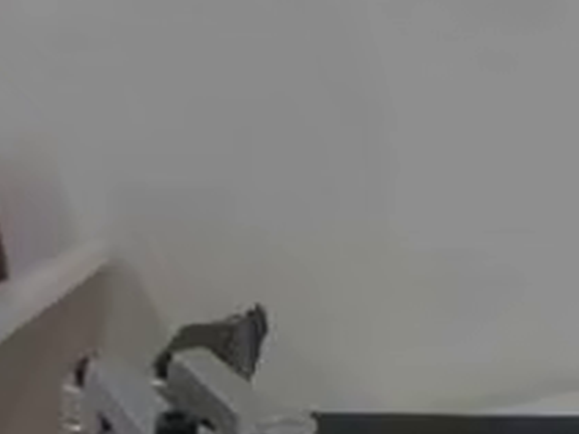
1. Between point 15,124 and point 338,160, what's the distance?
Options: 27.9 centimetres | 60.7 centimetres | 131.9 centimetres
27.9 centimetres
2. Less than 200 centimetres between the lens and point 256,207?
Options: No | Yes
Yes
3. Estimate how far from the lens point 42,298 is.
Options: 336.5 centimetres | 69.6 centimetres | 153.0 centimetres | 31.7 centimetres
69.6 centimetres
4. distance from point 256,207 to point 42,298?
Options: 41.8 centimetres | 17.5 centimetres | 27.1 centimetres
17.5 centimetres
